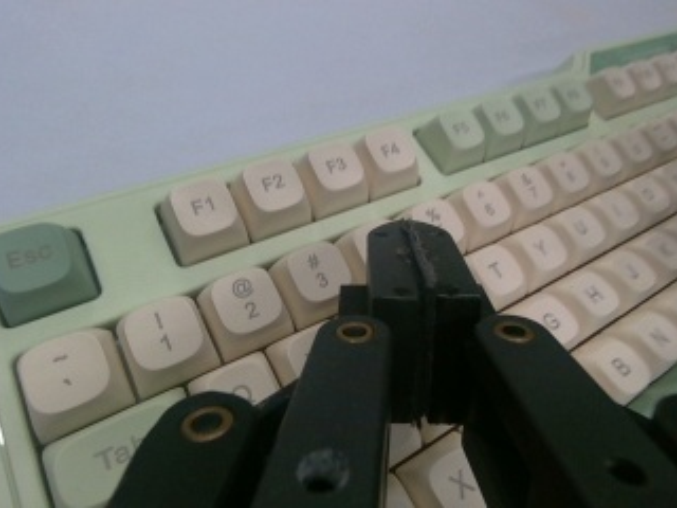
| line length the spot at pixel column 106, row 132 to the spot at pixel column 375, row 333 (m) | 0.148 |
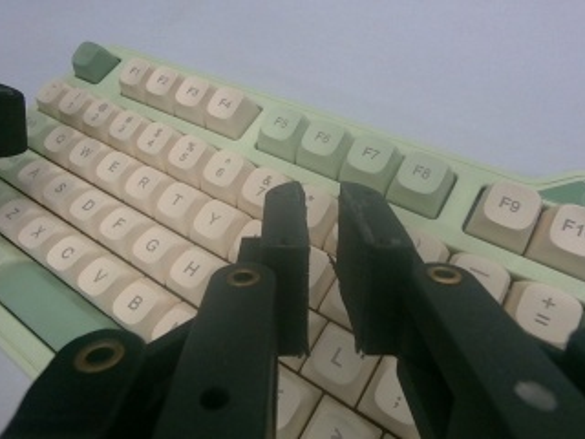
| line length the spot at pixel column 463, row 21 to the spot at pixel column 302, row 377 (m) | 0.222 |
